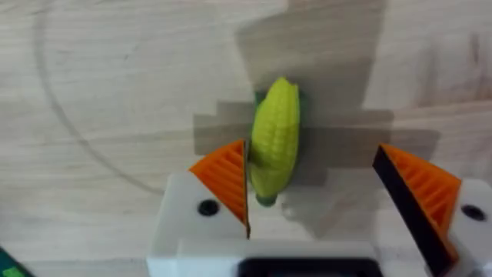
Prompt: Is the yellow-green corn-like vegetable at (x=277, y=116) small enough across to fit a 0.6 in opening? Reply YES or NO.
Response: NO

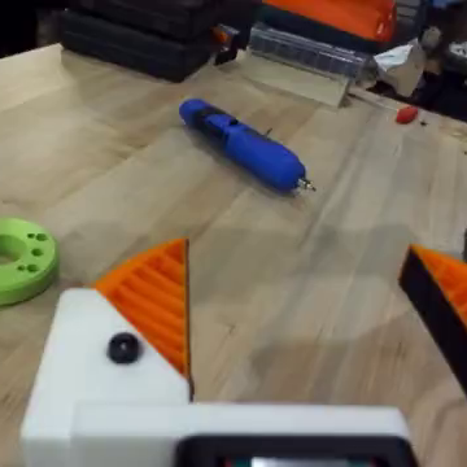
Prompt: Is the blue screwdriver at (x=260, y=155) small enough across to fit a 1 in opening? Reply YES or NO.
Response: NO

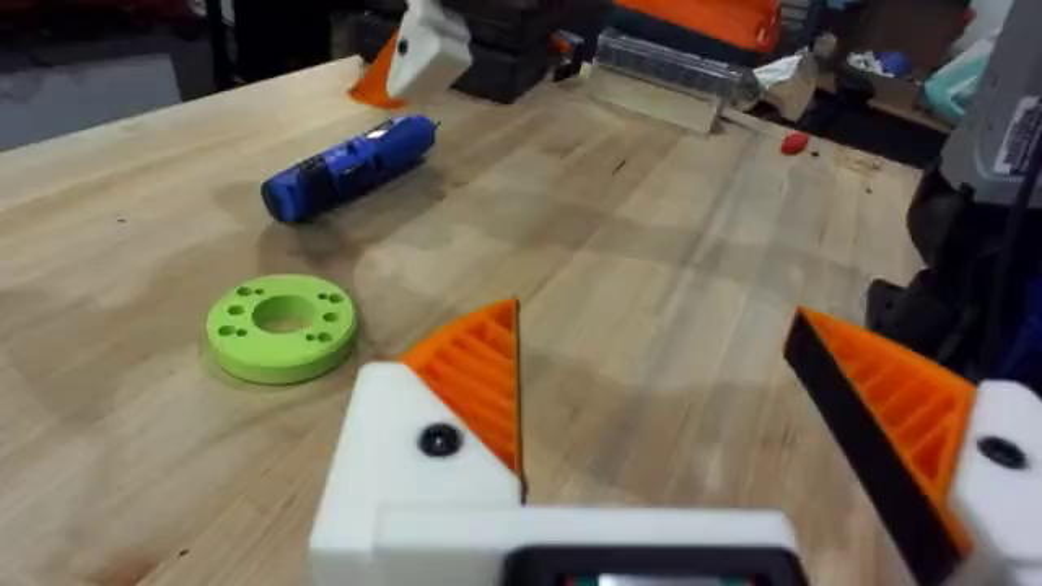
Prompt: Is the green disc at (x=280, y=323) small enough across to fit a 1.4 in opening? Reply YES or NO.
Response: NO

